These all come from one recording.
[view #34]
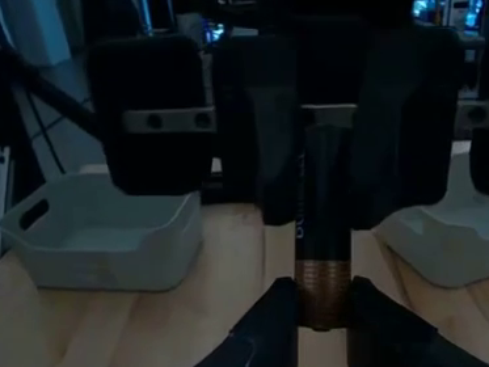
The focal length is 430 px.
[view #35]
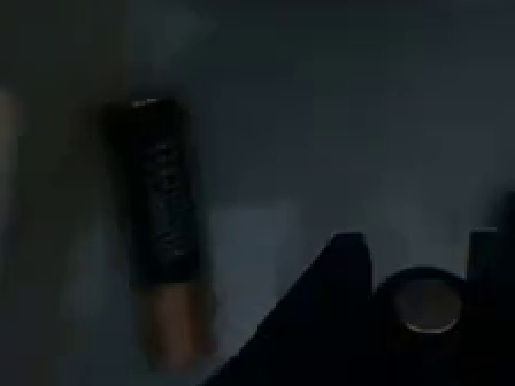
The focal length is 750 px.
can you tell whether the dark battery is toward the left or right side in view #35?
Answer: left
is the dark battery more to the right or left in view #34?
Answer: right
